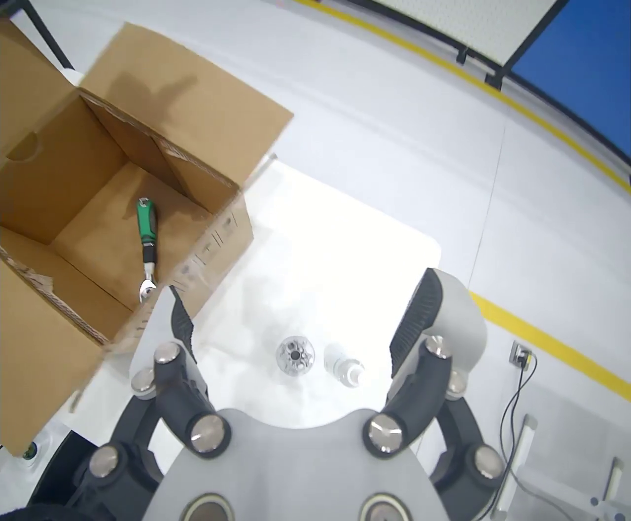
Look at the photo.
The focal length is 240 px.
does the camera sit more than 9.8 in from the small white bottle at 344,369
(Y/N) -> Y
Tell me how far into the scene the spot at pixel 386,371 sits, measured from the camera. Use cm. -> It's about 41.4 cm away.
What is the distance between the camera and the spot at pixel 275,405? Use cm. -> I'd estimate 38.1 cm.
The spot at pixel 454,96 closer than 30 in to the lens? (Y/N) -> N
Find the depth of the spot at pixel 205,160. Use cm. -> The spot at pixel 205,160 sits about 29.5 cm away.
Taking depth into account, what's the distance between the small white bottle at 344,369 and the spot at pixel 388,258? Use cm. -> 23.7 cm or so.
